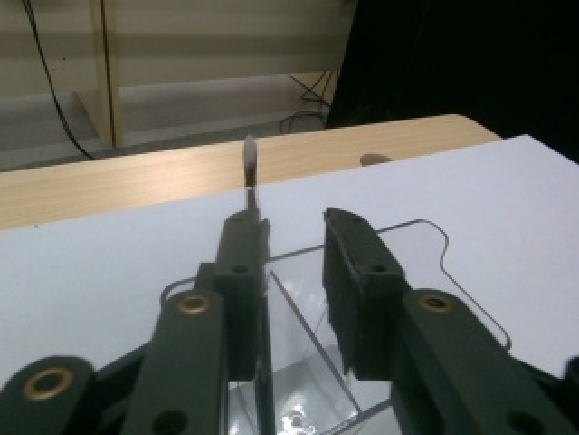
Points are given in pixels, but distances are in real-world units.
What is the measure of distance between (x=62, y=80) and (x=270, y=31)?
2.547 ft

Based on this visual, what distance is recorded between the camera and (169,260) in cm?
25.8

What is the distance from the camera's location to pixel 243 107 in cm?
174.8

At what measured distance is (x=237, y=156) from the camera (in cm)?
40.5

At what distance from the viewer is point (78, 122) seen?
55.03 inches

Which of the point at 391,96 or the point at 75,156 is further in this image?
the point at 391,96

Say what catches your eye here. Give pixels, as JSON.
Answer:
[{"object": "slim dark pen", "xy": [250, 176]}]

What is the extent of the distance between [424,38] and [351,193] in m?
1.177

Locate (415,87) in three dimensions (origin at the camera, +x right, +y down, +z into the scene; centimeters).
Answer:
(43.2, -44.9, 139.7)

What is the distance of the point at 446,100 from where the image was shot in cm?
129.8

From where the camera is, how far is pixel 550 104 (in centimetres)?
102.8

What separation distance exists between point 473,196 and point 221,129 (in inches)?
56.80

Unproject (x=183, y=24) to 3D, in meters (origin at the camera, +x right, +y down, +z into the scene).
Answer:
(-0.359, -0.654, 1.293)

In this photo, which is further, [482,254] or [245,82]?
[245,82]

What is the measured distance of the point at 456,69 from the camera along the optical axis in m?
1.241

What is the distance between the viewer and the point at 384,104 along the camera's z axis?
150.2 centimetres

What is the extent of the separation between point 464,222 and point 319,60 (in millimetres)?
1535
